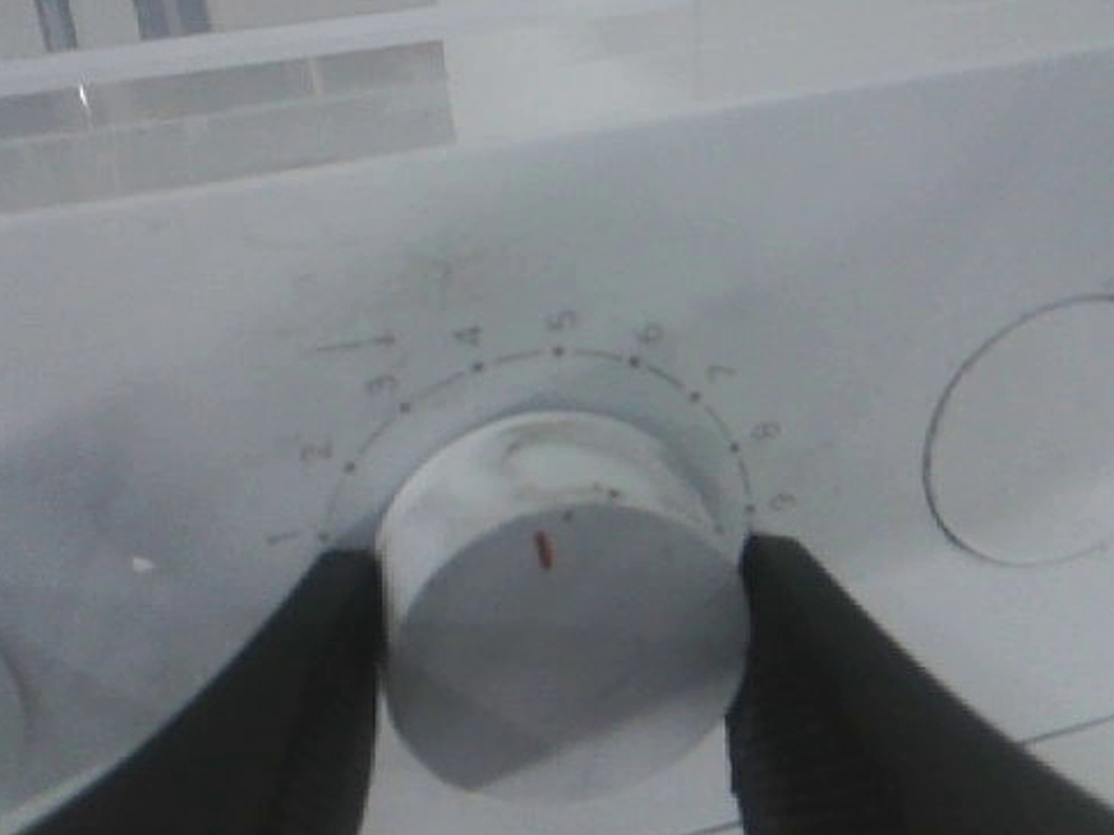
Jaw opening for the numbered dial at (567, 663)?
3.3 cm
